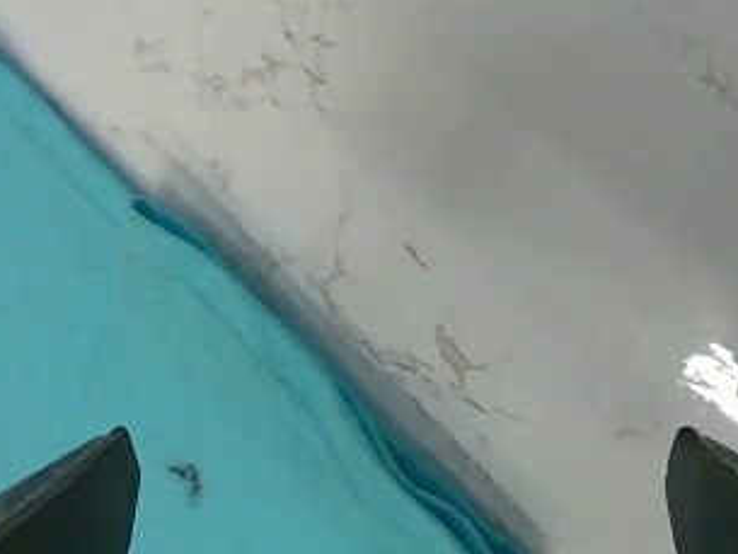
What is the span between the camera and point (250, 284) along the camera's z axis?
0.225 meters

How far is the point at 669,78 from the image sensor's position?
0.154m

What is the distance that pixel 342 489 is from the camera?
220 millimetres

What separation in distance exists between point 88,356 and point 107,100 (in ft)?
0.248

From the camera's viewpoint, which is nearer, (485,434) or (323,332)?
(485,434)

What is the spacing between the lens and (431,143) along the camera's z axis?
0.604 ft

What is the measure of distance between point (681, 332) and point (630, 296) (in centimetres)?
1.1

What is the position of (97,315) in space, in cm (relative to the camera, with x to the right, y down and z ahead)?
(-7.4, 1.1, 26.2)

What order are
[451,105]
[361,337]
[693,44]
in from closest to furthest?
1. [693,44]
2. [451,105]
3. [361,337]

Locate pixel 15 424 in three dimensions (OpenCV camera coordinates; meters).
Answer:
(-0.113, 0.048, 0.305)

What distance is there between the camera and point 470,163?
0.591 ft

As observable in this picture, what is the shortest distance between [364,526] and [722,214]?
0.362ft

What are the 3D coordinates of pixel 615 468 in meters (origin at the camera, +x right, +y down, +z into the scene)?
(0.047, 0.037, 0.178)

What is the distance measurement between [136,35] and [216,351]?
7.7cm

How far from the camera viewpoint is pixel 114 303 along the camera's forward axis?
0.840ft

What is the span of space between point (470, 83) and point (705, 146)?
0.147ft

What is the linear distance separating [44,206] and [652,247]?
0.558 ft

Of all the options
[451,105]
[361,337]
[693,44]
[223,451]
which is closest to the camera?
[693,44]

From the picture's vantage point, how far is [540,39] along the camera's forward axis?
0.165 meters

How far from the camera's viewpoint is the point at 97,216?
0.250 m

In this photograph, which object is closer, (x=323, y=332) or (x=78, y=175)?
(x=323, y=332)

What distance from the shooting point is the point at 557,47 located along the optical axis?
164mm

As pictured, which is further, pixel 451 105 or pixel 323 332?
pixel 323 332
